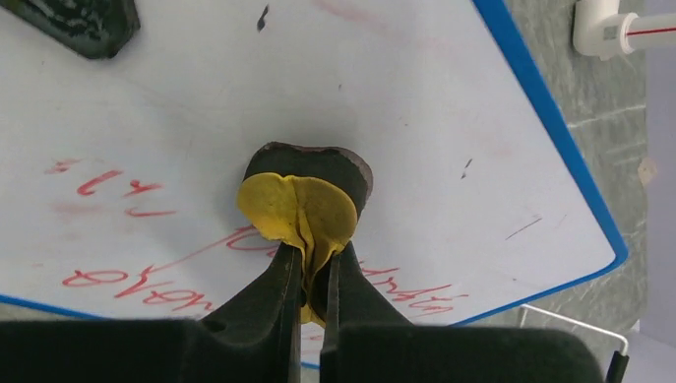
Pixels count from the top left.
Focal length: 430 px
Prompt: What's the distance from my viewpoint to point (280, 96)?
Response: 0.113 m

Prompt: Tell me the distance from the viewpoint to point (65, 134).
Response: 0.111 m

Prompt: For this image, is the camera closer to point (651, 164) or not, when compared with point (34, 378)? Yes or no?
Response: no

